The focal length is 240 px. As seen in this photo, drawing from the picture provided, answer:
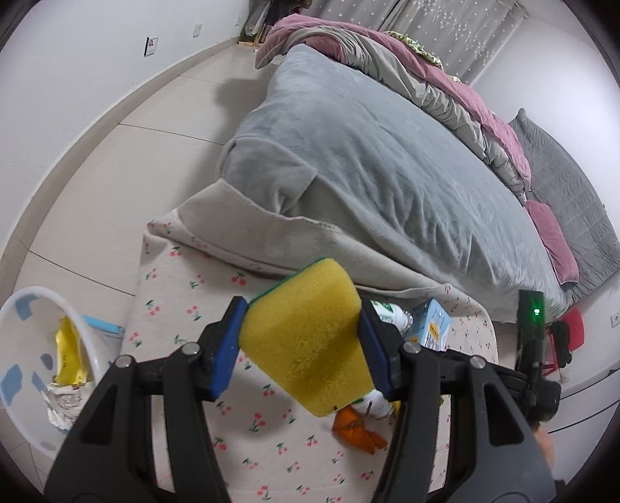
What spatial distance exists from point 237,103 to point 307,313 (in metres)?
1.166

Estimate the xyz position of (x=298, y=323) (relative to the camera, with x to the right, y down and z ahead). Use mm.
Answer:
(-1, 37, 105)

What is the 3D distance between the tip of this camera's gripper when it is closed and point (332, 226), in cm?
8.1

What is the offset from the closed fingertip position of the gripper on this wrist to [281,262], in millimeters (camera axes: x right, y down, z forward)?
(-16, -18, 73)

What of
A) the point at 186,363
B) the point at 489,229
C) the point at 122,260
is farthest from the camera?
the point at 122,260

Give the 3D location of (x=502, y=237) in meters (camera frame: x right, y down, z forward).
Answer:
(0.433, -0.012, 0.376)

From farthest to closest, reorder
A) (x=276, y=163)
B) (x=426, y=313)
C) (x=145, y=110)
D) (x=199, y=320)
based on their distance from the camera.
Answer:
1. (x=145, y=110)
2. (x=426, y=313)
3. (x=199, y=320)
4. (x=276, y=163)

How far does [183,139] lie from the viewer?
0.720 m

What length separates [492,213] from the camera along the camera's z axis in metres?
0.409

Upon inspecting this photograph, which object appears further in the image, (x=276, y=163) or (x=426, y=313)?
(x=426, y=313)

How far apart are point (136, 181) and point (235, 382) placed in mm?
654

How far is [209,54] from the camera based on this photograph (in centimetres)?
121.1

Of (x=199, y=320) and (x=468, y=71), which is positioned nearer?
(x=199, y=320)

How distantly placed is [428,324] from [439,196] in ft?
0.498

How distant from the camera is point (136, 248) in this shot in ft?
1.576

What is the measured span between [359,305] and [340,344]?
2.2 centimetres

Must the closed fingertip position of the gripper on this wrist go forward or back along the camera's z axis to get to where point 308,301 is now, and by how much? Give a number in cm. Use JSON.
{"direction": "back", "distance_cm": 2.6}

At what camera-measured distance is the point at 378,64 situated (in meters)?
0.646

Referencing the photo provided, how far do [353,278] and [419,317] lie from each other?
0.107 metres

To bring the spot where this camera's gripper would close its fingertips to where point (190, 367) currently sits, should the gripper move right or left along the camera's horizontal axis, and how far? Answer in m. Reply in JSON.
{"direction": "left", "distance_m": 0.035}

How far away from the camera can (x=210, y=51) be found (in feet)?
3.987

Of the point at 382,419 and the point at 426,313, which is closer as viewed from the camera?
the point at 382,419

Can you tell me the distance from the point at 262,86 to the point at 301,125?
1.331m

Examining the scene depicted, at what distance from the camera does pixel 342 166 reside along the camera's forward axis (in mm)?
185

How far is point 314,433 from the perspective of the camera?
0.552 ft

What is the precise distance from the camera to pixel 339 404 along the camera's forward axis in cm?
11.8

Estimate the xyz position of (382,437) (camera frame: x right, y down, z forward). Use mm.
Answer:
(87, 207, 180)
